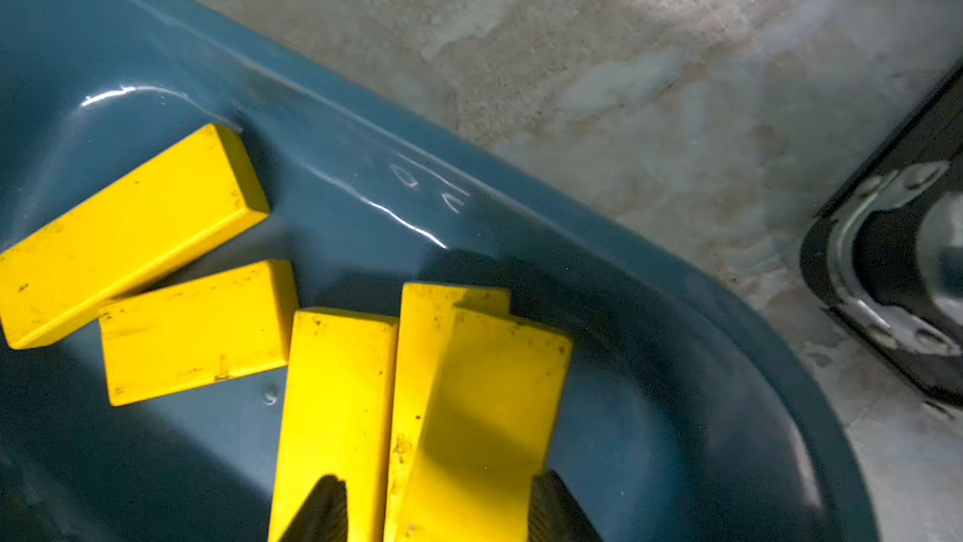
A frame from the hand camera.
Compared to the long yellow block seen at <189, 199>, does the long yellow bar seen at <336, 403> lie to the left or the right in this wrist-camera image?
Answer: Right
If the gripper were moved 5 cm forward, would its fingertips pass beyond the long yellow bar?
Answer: Yes
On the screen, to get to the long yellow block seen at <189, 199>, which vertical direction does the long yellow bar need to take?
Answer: Up
